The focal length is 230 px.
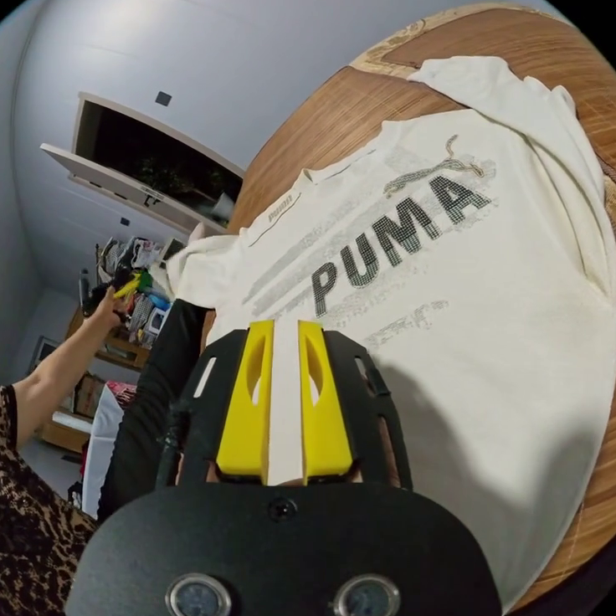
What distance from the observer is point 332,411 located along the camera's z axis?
2.90 inches

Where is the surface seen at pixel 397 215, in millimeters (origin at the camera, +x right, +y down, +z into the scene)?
(100, -104, 243)

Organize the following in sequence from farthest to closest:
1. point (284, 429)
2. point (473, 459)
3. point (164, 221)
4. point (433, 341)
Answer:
1. point (164, 221)
2. point (284, 429)
3. point (433, 341)
4. point (473, 459)

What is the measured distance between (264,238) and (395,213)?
325 millimetres

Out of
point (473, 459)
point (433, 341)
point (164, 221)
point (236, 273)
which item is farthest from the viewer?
point (164, 221)

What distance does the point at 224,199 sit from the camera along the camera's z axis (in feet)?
9.540

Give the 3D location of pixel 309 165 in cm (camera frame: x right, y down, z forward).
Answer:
(0.8, -34.6, 51.6)

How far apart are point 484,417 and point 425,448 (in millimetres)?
46

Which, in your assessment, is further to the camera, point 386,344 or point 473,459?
point 386,344

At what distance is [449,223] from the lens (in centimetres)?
19.0

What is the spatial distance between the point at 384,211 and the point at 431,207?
6.2 centimetres

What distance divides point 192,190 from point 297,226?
3.138 meters

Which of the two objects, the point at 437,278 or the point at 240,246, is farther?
the point at 240,246

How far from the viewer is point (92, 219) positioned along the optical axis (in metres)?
2.243

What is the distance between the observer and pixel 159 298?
255.5cm

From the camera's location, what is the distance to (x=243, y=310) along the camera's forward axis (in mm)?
445

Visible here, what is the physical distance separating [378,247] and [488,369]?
0.166m

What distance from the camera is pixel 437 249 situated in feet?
0.633

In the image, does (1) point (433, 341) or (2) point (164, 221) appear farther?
(2) point (164, 221)

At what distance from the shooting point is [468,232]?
17.4cm

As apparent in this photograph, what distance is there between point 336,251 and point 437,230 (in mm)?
132

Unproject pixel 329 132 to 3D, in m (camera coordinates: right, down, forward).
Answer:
(0.064, -0.457, 0.522)

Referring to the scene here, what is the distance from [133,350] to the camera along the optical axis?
10.721ft
